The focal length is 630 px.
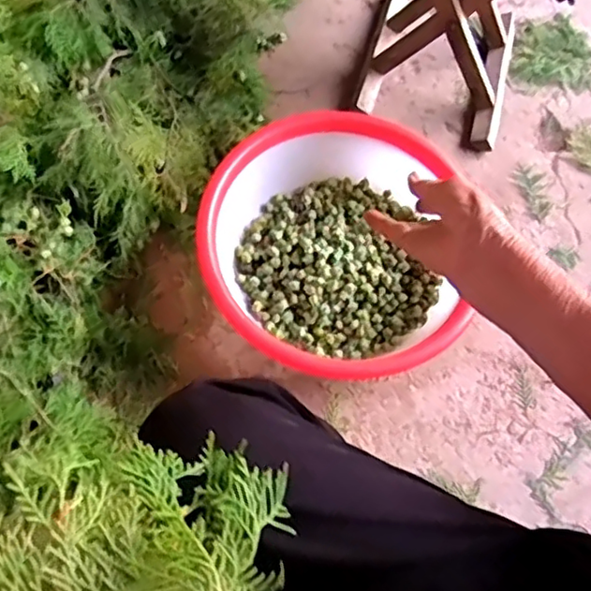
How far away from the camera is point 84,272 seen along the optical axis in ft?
2.743

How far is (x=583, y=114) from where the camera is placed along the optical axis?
1.068 m

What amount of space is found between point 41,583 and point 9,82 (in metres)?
0.708

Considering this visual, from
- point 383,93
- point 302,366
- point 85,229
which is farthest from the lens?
point 383,93

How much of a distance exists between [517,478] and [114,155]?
65.8 centimetres

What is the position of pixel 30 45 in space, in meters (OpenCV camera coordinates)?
(-0.377, -0.356, 0.873)

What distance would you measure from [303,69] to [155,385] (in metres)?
0.587

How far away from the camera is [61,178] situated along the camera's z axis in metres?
0.804

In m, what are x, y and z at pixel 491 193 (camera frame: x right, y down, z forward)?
(0.312, -0.164, 1.002)

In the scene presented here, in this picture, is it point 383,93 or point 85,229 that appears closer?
point 85,229

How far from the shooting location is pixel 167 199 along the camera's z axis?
0.904m

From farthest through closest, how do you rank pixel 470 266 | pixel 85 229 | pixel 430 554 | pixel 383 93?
pixel 383 93 → pixel 85 229 → pixel 470 266 → pixel 430 554

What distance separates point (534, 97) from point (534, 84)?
1.16 inches

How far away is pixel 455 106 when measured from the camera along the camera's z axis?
41.81 inches

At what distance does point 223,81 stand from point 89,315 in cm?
43.5

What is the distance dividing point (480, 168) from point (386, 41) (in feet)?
0.936

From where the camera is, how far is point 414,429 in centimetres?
83.4

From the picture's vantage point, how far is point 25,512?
0.845 ft

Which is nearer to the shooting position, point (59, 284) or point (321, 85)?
point (59, 284)

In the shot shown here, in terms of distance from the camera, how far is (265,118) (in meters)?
1.017

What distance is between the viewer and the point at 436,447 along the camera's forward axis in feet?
2.710

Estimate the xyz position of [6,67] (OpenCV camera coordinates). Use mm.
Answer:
(-373, -294, 794)

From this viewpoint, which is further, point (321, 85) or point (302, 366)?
point (321, 85)
